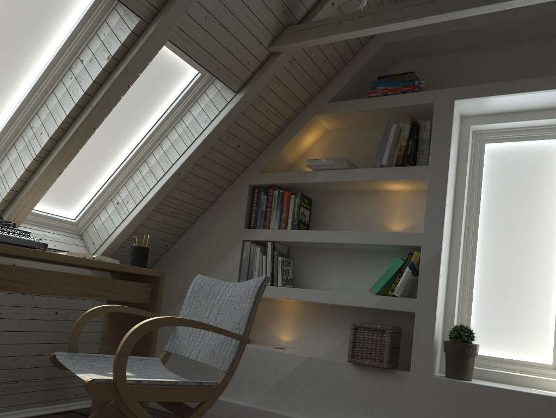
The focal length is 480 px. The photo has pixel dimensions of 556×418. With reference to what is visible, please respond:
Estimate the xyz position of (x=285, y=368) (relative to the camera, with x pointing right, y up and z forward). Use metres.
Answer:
(0.04, -0.85, 2.49)

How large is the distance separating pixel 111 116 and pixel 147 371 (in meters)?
1.36

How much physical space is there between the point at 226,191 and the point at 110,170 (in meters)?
0.67

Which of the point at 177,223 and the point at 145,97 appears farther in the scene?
the point at 177,223

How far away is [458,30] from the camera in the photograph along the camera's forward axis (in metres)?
2.48

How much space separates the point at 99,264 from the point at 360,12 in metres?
1.55

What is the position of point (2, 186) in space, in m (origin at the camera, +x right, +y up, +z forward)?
(-1.20, 0.10, 2.13)

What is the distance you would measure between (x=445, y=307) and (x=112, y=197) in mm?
1885

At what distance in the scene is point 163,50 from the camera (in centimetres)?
235

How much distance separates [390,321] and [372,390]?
0.40m

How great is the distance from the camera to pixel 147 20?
1916mm

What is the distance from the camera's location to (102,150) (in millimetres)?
2555

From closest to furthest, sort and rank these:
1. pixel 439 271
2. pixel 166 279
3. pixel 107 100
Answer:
pixel 107 100 → pixel 439 271 → pixel 166 279

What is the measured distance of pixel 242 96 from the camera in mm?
2414

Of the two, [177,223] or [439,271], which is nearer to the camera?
[439,271]

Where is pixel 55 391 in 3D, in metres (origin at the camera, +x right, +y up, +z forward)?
(-1.20, -0.97, 2.47)

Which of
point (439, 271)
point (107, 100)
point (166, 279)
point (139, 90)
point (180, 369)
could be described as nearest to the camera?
point (107, 100)

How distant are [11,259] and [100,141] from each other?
2.39ft

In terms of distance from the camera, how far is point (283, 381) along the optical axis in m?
2.48

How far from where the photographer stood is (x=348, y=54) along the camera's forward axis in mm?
2690

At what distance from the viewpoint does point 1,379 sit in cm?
222

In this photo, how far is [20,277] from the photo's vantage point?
1.82 m

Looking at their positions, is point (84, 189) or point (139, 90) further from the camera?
point (84, 189)
